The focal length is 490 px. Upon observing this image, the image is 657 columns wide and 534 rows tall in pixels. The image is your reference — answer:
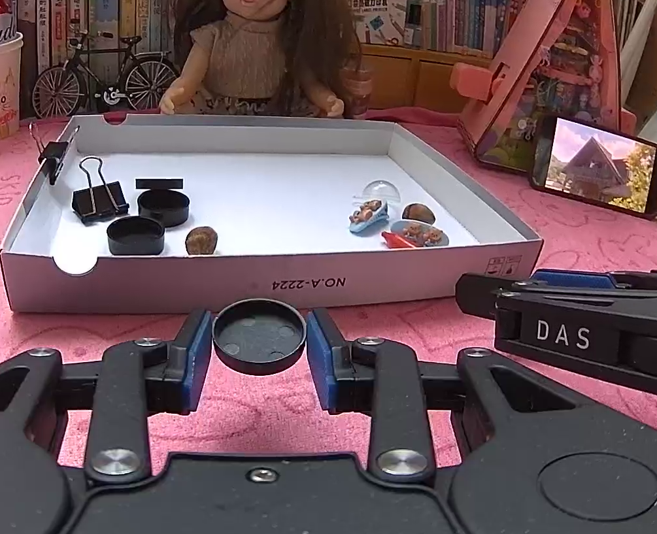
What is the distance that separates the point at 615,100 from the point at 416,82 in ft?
0.889

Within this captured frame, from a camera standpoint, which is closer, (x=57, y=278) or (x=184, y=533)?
(x=184, y=533)

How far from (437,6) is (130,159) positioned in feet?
1.534

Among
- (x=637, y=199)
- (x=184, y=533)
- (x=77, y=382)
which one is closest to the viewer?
(x=184, y=533)

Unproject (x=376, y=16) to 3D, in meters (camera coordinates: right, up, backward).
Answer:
(0.069, 0.312, -0.555)

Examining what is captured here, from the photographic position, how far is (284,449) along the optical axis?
0.177 m

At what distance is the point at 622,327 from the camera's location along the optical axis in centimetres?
11.3

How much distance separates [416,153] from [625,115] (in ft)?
0.943

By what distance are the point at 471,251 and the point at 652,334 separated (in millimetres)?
163

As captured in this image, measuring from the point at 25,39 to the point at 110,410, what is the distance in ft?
1.725

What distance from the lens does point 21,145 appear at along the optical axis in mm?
383

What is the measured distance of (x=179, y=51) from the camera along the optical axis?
0.459 meters

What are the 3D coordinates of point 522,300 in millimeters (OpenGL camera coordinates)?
(62, -12, -147)

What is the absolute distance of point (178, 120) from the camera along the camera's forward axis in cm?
39.3

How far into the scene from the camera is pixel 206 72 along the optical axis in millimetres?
452

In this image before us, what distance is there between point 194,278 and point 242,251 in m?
0.072

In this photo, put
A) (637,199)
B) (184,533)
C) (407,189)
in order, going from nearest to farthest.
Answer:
(184,533) → (407,189) → (637,199)

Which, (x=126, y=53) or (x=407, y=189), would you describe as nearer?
(x=407, y=189)

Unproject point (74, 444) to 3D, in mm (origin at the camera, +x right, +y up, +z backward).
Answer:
(-91, -70, -156)

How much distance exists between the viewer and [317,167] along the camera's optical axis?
41.7cm

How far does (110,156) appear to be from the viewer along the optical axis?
374mm

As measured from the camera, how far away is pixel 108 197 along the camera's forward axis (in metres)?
0.291

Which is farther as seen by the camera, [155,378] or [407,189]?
[407,189]
